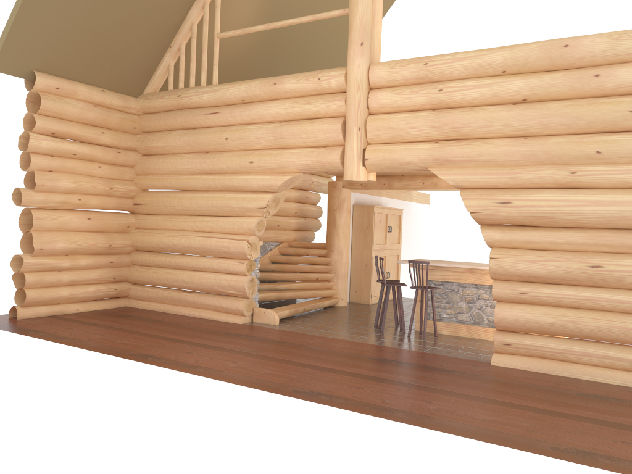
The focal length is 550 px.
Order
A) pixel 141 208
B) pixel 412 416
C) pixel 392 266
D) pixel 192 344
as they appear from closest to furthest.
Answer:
pixel 412 416 → pixel 192 344 → pixel 141 208 → pixel 392 266

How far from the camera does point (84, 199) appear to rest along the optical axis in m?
10.6

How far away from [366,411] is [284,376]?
146 cm

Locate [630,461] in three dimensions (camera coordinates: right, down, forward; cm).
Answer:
(258, 184, 449)

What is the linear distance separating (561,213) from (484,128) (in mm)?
1604

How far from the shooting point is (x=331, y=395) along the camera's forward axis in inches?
234

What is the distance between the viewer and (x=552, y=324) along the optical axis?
7.27 meters

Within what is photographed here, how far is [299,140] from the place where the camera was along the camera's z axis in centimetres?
944

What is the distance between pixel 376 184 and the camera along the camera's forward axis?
12.3 metres

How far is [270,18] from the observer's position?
1247 centimetres

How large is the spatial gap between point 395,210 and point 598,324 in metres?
7.69

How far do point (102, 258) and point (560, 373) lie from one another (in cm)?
850

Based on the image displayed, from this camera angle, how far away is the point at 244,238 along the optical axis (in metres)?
10.1

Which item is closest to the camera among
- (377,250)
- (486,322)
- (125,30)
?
(486,322)

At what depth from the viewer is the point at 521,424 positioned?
5253 mm

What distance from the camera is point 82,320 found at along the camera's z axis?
32.1 feet

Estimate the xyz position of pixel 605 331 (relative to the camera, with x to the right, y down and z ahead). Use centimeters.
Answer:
(367, 120, 694)

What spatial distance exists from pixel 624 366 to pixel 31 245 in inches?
386

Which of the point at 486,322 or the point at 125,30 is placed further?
the point at 125,30

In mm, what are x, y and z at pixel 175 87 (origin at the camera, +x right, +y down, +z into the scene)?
(-3094, -3284, 12059)

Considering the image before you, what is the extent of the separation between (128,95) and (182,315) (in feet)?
15.4

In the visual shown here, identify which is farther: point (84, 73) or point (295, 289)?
point (295, 289)

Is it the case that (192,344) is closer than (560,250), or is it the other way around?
(560,250)
